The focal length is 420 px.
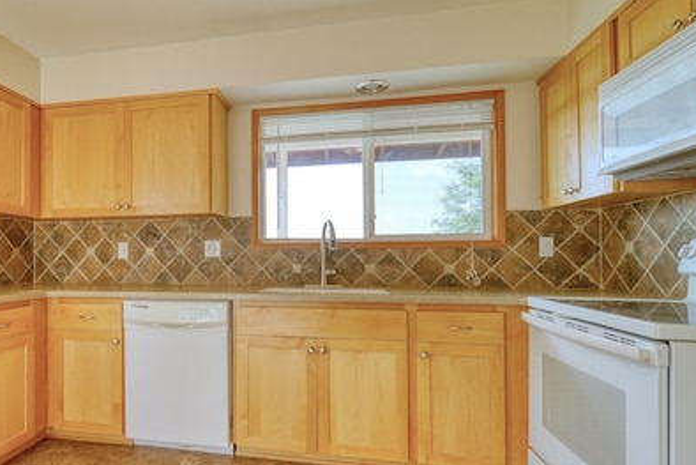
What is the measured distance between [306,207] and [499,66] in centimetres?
128

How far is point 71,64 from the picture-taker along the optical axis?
8.03 ft

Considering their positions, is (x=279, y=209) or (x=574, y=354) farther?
(x=279, y=209)

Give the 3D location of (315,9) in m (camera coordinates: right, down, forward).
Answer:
(-0.20, -1.14, 2.29)

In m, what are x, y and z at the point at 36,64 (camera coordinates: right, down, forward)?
(-1.97, -1.06, 2.41)

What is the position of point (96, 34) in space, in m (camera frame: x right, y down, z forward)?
(-1.45, -1.13, 2.27)

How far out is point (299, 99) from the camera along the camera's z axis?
2713 millimetres

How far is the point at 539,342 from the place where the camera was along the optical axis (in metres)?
1.90

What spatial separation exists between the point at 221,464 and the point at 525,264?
2.02 meters

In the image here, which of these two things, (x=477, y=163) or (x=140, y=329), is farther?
(x=477, y=163)

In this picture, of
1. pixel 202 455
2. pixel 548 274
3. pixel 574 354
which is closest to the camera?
pixel 574 354

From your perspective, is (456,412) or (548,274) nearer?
(456,412)

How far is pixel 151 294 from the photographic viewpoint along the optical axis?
211 cm

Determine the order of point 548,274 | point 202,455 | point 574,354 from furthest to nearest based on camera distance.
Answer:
point 548,274 > point 202,455 > point 574,354

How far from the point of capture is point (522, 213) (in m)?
2.71

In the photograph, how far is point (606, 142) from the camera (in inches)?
72.8

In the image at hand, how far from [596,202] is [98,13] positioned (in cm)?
275

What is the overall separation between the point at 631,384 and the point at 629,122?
89 cm

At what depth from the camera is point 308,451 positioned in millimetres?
2090

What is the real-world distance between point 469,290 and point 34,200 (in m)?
2.65

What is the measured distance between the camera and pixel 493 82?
2697mm

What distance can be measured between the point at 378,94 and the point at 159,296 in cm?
174

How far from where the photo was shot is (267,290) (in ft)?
7.47
